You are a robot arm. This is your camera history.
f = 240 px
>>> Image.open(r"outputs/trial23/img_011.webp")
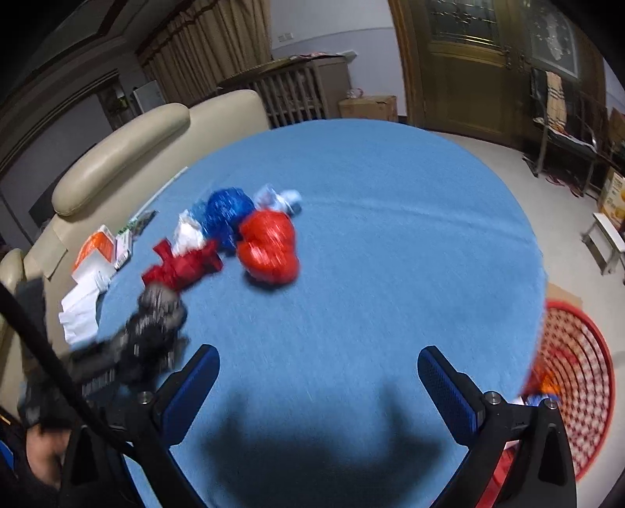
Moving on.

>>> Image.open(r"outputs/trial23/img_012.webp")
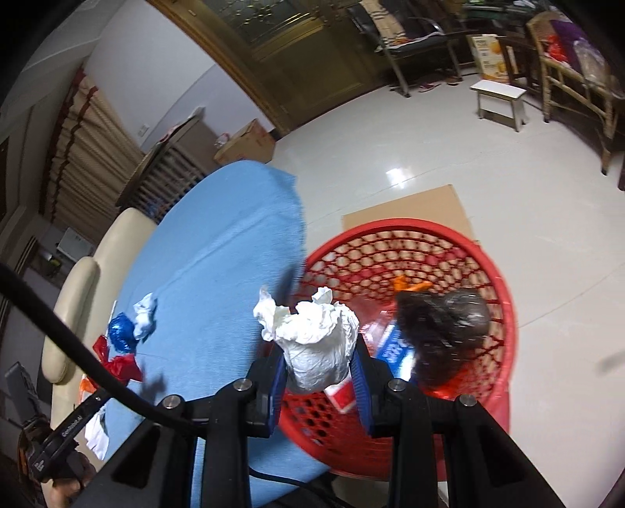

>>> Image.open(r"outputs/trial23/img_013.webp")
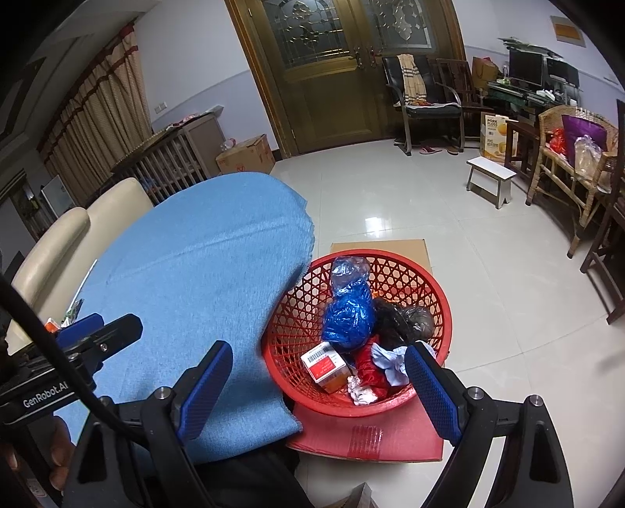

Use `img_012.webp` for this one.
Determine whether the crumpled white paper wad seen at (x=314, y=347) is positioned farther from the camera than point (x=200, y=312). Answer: No.
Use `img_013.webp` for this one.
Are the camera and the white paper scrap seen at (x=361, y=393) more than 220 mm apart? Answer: Yes.
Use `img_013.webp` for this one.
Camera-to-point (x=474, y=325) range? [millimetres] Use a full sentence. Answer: Along the camera's viewing axis, point (x=474, y=325) is 759 mm out.
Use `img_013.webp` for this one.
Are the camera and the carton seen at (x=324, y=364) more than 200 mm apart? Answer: Yes.
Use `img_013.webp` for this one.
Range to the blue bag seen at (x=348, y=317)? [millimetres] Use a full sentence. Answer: Seen from the camera, the blue bag seen at (x=348, y=317) lies at a depth of 312 mm.
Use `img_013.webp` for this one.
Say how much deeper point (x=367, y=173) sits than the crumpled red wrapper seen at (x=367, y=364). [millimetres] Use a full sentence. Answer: The depth of point (x=367, y=173) exceeds that of the crumpled red wrapper seen at (x=367, y=364) by 1459 mm.
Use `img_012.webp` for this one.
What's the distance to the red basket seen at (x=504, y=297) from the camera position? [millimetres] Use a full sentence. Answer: Relative to the camera, the red basket seen at (x=504, y=297) sits at a depth of 143 mm.
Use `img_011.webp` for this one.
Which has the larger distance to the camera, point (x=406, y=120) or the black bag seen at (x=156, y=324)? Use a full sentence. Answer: Between point (x=406, y=120) and the black bag seen at (x=156, y=324), the more distant from the lens is point (x=406, y=120).
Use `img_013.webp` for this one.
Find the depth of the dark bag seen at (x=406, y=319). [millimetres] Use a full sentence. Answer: In camera coordinates, the dark bag seen at (x=406, y=319) has a depth of 281 mm.
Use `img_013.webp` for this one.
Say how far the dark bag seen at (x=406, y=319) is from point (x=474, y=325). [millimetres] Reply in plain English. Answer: Straight-line distance, the dark bag seen at (x=406, y=319) to point (x=474, y=325): 700 mm.
